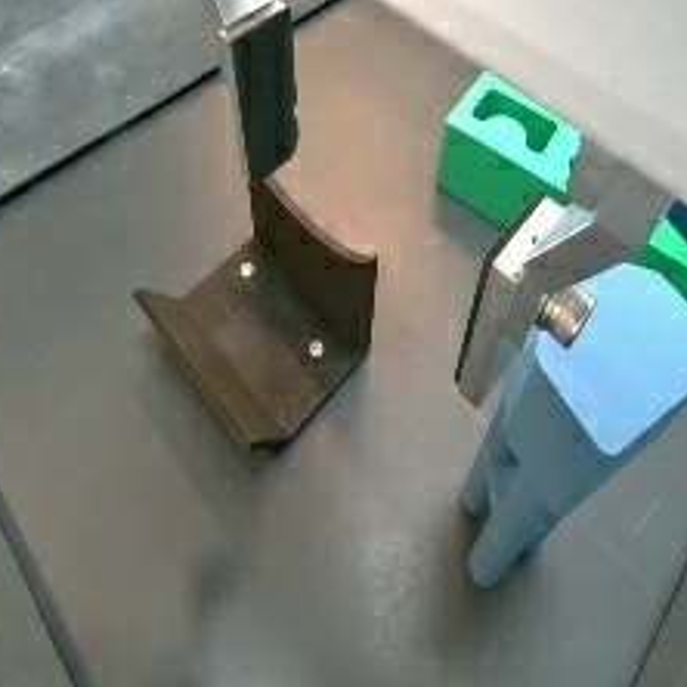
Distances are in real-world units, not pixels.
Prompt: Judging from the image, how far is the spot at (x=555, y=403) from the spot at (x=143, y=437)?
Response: 25.0 cm

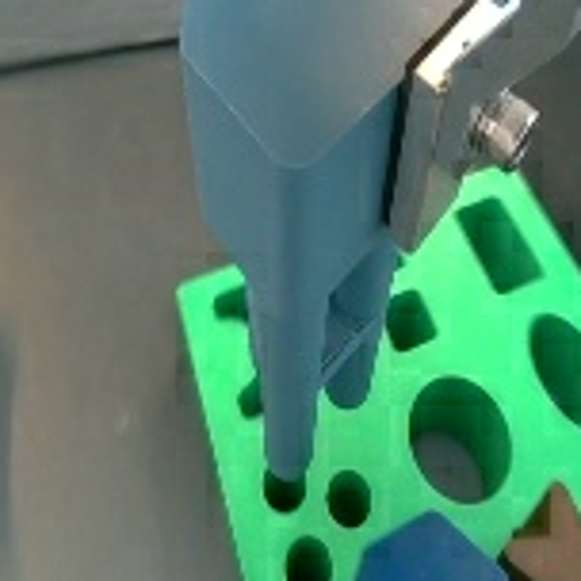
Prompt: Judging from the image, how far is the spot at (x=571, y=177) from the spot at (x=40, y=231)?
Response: 37.9 cm

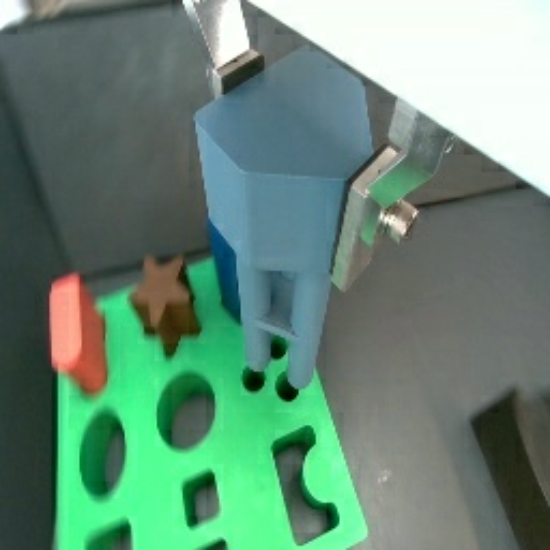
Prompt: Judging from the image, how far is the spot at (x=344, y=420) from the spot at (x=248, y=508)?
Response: 12.4 cm

